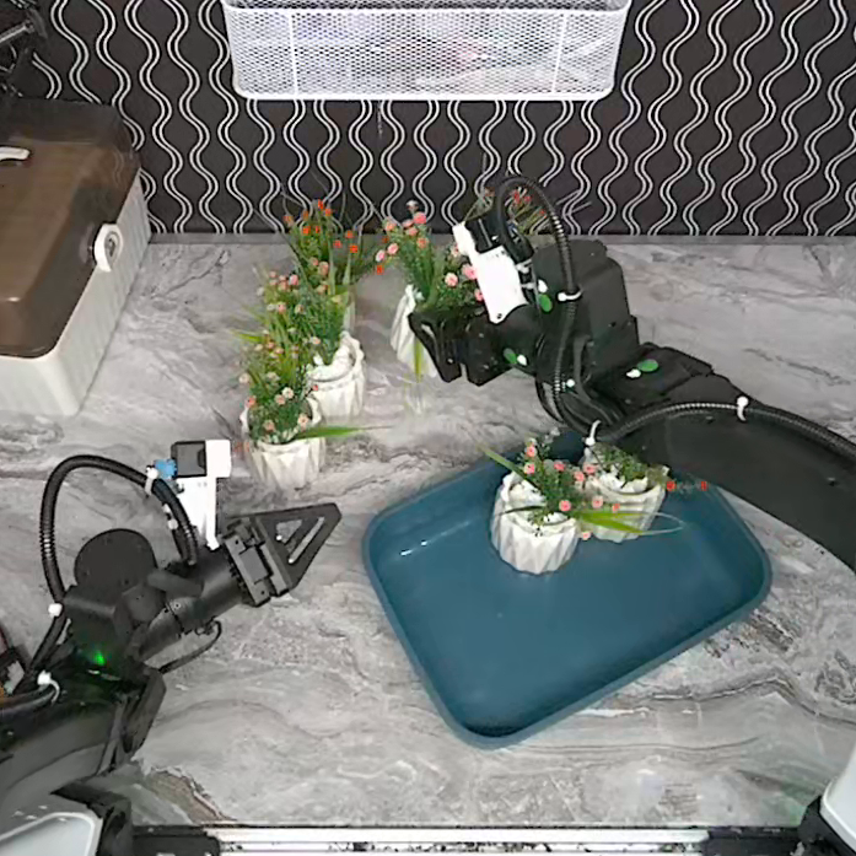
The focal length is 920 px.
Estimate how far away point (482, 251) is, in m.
0.767
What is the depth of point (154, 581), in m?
0.671
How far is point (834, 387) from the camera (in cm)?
108.4
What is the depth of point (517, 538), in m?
0.889
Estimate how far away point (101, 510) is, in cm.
97.8
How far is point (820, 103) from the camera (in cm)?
110.4
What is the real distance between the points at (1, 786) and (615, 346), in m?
0.484
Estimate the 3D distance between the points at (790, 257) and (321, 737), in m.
0.848
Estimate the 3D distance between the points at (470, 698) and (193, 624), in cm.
28.5
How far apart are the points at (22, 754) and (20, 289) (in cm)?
51.4
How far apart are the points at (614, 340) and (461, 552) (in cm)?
34.4
